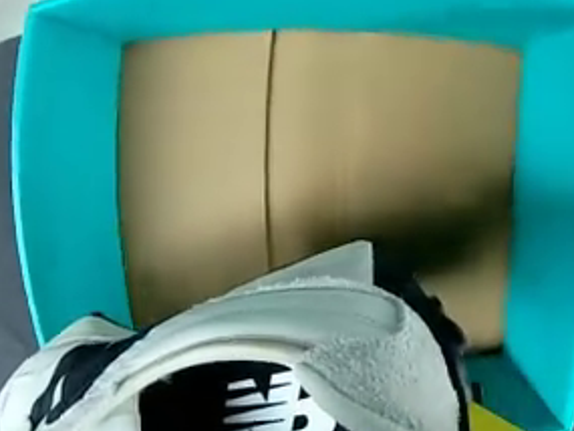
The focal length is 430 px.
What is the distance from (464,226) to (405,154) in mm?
80

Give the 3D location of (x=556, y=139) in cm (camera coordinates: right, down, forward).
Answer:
(18.1, -5.7, 24.6)

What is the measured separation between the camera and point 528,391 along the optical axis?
0.888 feet

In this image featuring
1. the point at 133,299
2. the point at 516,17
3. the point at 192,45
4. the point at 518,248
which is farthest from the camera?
the point at 133,299

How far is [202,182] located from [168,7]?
14.9 centimetres

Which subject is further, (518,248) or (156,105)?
(156,105)

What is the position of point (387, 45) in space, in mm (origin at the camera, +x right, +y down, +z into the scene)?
(73, -139, 318)

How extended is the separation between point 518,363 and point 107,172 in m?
0.394

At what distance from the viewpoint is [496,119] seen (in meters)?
0.315

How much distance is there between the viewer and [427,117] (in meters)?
0.324

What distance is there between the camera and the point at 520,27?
0.806ft

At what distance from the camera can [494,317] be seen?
34.1 cm

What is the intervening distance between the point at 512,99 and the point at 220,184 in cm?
25.5

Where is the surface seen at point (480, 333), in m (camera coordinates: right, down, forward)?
(0.172, 0.108, 0.344)

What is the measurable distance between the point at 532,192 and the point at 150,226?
12.84 inches

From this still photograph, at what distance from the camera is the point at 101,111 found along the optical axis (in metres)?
0.335

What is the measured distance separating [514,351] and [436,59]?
0.860ft

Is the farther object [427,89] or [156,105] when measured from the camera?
[156,105]

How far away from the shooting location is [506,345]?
0.335 m

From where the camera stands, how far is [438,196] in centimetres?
33.3

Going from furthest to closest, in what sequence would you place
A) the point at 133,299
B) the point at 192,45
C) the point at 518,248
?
1. the point at 133,299
2. the point at 192,45
3. the point at 518,248

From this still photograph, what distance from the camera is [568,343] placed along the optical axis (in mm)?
224

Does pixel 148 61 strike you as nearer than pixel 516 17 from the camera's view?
No
